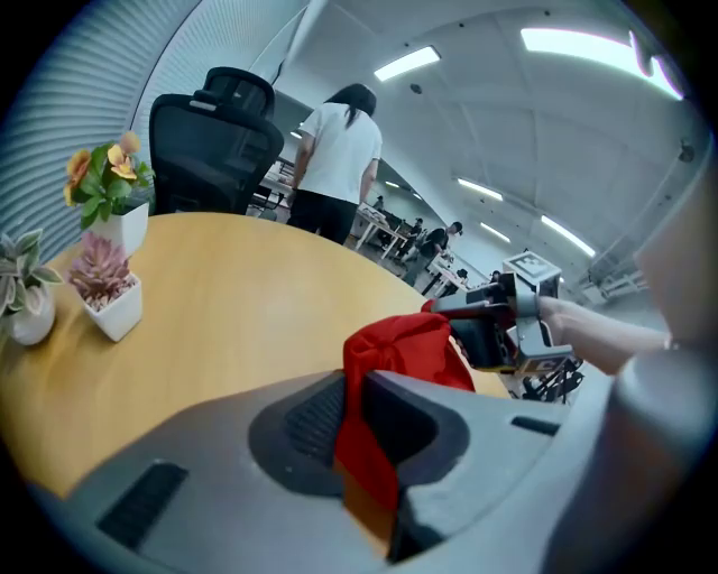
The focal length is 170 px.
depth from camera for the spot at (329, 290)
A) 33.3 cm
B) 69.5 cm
A) 33.3 cm
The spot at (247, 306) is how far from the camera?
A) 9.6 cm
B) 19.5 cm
B) 19.5 cm
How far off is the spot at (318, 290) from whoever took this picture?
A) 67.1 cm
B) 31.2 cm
B) 31.2 cm
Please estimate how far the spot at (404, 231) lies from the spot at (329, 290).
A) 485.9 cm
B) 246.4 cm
A) 485.9 cm
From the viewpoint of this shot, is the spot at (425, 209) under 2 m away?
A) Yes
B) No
B) No
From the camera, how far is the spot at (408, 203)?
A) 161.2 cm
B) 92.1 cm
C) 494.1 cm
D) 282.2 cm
C) 494.1 cm
